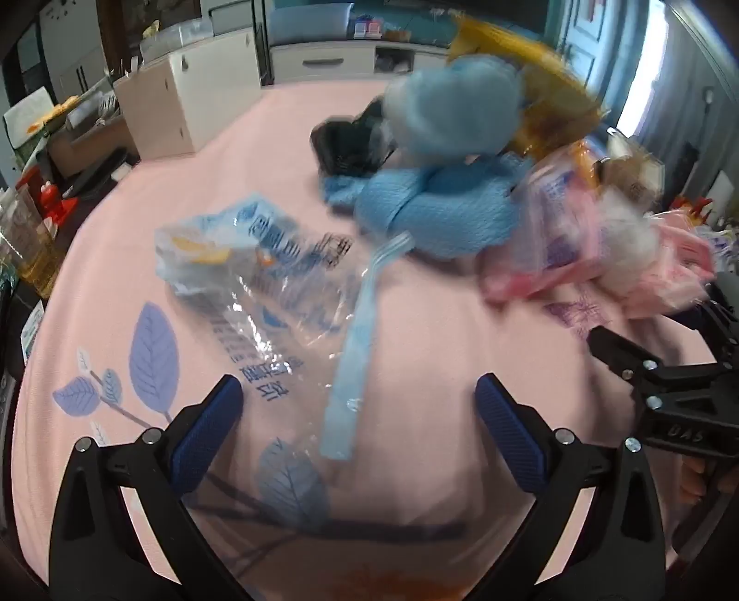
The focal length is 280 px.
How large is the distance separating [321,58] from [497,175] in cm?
170.0

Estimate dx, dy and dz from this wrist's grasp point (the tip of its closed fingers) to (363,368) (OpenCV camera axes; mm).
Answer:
(2, -4, -12)

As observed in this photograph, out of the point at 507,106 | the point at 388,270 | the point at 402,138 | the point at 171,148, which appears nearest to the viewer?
the point at 507,106

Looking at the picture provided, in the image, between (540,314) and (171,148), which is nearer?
(540,314)

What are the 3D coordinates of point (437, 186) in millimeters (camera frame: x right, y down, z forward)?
(40, -57, 135)

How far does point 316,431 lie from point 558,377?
12.3cm

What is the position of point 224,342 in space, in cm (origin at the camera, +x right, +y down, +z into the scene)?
(-6.5, 2.2, 12.6)

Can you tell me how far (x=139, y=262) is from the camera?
153 millimetres

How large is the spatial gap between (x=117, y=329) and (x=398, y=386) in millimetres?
166

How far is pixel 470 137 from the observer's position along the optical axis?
0.100 metres

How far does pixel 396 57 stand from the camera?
1.226 m

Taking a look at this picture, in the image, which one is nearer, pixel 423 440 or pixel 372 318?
pixel 423 440

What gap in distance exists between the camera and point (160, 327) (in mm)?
129

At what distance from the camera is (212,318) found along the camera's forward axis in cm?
13.3

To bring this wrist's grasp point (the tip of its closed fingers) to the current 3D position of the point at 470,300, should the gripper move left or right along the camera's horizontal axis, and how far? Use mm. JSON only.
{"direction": "right", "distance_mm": 59}

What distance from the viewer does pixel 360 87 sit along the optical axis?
0.334 metres

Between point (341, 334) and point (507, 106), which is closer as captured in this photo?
point (507, 106)

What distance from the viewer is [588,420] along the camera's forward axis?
103 millimetres

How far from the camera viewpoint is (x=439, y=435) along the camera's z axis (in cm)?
10.6

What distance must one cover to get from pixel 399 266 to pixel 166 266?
0.391 feet

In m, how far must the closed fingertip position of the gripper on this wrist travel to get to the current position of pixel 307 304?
0.041

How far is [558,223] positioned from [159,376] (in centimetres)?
20.6

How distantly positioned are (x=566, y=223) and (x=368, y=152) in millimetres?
117

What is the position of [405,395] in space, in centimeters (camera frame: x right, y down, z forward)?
(2.0, 4.2, 11.6)

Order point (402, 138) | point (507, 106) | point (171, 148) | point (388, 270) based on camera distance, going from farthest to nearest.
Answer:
point (171, 148), point (388, 270), point (402, 138), point (507, 106)

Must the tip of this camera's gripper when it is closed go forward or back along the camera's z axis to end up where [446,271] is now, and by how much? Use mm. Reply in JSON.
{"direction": "forward", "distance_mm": 21}

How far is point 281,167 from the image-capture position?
206mm
